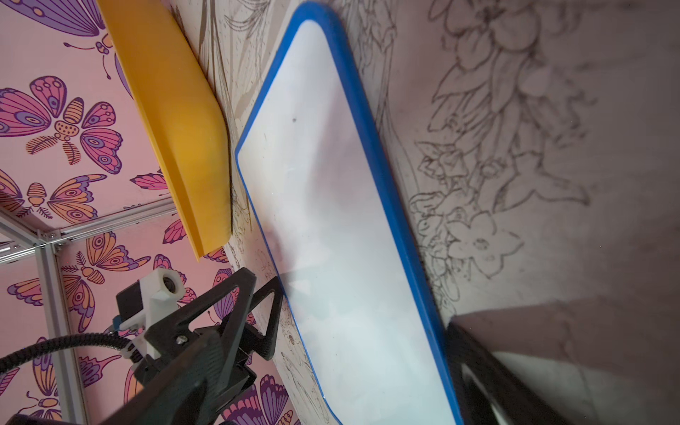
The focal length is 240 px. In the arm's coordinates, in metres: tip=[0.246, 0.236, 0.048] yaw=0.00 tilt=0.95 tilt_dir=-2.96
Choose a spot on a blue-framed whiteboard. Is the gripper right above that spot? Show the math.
Blue-framed whiteboard: pixel (312, 165)
Where the gripper would land: (399, 295)
Gap right in the image ≈ -0.069 m
Gap up in the image ≈ 0.036 m
Image right, in the arm's axes = (cos(yaw), sin(yaw)) = (cos(0.00), sin(0.00)) = (1.000, 0.000)
Image up, in the arm's axes = (-sin(yaw), cos(yaw)) = (0.000, 1.000)
Move = gap right × image right + gap up × image up = -0.069 × (1.000, 0.000) + 0.036 × (0.000, 1.000) = (-0.069, 0.036) m
New position = tip + move = (0.246, 0.236) + (-0.069, 0.036) = (0.177, 0.272) m
Length of the move = √((-0.069)² + 0.036²) = 0.078 m
Lined up (within 0.02 m)? 0.078 ≥ 0.02, so no
